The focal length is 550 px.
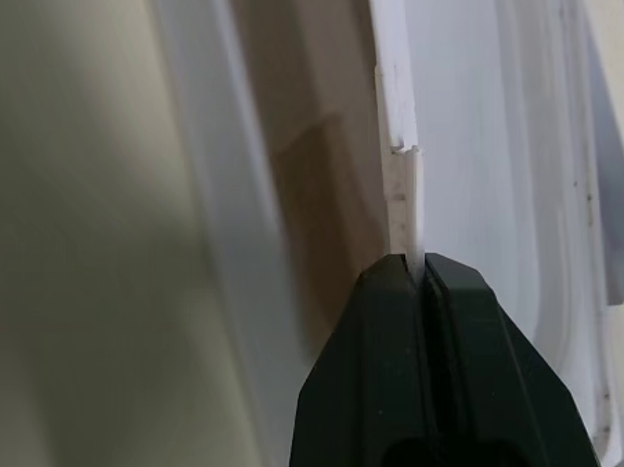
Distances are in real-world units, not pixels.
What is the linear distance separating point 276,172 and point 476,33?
9.0 cm

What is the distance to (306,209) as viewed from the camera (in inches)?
5.47

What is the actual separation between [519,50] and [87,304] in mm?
169

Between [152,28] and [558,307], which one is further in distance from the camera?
[558,307]

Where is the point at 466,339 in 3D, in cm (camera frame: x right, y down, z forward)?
(2.0, 1.4, 6.8)

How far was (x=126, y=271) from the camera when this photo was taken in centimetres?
10.5

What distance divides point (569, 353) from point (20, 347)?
17.1cm

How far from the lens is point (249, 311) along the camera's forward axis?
12.2 cm

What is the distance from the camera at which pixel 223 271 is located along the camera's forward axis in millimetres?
119

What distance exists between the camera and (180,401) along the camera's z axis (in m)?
0.107

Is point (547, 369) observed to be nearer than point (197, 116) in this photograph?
Yes

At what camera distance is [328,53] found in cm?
16.0

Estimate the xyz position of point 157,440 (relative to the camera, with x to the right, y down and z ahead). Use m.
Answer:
(-0.028, 0.038, 0.102)

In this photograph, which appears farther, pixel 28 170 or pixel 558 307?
pixel 558 307

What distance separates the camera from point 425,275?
8.5 centimetres

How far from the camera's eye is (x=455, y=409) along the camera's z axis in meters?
0.063

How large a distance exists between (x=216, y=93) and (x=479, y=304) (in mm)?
80

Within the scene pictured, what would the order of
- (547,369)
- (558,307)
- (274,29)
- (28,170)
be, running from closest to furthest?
1. (547,369)
2. (28,170)
3. (274,29)
4. (558,307)

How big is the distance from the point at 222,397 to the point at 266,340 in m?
0.016

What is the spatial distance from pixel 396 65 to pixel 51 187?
2.53 inches

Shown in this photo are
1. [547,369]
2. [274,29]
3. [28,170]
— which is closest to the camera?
[547,369]

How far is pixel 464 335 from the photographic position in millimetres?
69

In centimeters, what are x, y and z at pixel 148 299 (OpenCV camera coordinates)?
(-3.1, 1.3, 10.7)
